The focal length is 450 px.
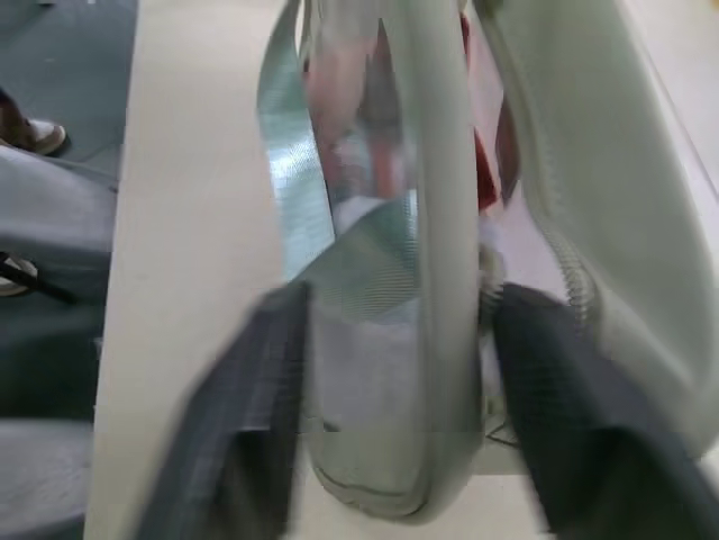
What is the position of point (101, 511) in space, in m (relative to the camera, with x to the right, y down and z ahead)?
(-0.109, 0.105, 0.190)

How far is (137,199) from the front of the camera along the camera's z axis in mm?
250

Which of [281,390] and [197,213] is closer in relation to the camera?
[281,390]

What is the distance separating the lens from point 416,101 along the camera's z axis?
0.284ft

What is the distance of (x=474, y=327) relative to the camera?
0.276ft

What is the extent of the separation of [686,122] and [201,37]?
0.380 meters

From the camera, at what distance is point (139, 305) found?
0.226m

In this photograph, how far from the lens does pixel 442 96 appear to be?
85 millimetres

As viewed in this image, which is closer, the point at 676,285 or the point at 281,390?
the point at 281,390

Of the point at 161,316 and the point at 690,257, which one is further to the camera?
the point at 161,316

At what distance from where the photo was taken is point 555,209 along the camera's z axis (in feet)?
0.387

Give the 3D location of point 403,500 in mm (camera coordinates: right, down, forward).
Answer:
(11, 51, 97)

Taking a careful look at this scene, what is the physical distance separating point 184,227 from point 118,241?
0.115ft

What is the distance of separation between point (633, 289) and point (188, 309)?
19.8cm

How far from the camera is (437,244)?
84 mm

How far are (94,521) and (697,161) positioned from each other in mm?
444

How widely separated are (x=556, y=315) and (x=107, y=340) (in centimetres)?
21.1

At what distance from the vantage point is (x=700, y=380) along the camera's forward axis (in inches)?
3.45

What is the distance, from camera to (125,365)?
214 mm

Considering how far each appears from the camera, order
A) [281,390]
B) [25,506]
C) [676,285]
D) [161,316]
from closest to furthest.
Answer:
[281,390] < [676,285] < [161,316] < [25,506]

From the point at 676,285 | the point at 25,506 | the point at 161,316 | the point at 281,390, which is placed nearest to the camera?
the point at 281,390

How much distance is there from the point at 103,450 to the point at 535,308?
0.663ft

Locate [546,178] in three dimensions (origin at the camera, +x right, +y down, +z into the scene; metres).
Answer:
(0.054, -0.025, 0.123)
